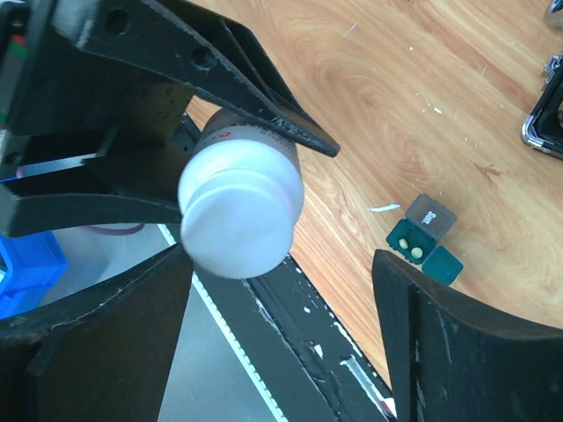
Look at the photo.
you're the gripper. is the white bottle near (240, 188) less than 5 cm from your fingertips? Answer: yes
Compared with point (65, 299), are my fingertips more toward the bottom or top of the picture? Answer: top
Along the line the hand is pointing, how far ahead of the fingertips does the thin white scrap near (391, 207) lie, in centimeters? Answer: roughly 16.0 cm
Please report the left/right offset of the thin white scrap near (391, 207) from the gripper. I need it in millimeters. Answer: right 100 mm
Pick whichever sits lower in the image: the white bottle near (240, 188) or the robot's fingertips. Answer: the robot's fingertips
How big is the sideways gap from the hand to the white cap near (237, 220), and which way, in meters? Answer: left 0.013 m
